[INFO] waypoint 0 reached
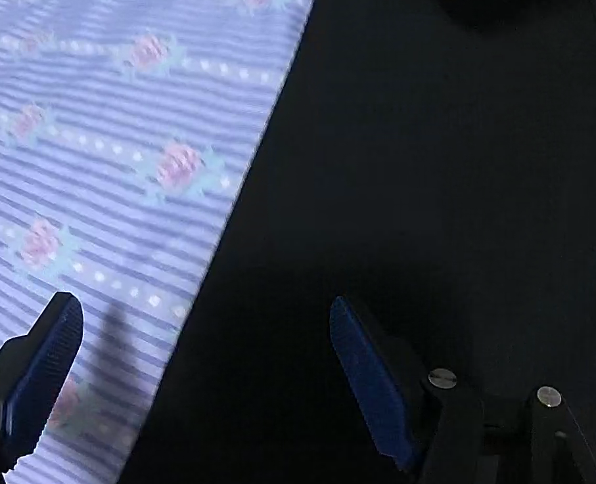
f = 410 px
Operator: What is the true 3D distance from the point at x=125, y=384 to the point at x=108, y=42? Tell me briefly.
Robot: They're about 6.9 inches apart.
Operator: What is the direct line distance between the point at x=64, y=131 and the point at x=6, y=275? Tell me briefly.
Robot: My estimate is 2.9 inches.
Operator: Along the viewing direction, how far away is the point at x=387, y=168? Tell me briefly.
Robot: That's 6.0 inches.
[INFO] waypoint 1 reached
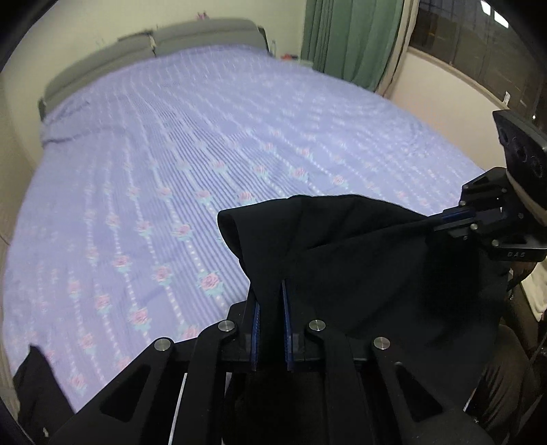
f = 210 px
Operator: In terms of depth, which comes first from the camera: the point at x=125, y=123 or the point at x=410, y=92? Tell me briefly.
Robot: It looks like the point at x=125, y=123 is nearer.
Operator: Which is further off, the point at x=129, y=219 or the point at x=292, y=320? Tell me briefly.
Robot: That's the point at x=129, y=219.
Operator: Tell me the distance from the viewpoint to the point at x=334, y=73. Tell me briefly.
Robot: About 60.5 inches from the camera.
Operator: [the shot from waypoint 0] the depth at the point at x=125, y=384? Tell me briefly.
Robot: I'd estimate 5.2 inches.
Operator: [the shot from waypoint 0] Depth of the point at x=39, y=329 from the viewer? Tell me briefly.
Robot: 3.3 inches from the camera.
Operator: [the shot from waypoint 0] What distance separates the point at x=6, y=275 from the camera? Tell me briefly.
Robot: The camera is 5.7 inches from the point at x=6, y=275.
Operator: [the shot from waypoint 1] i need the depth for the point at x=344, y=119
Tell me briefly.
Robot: Approximately 20.9 inches.
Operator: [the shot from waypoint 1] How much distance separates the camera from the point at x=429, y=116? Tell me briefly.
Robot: The point at x=429, y=116 sits about 46.2 inches away.
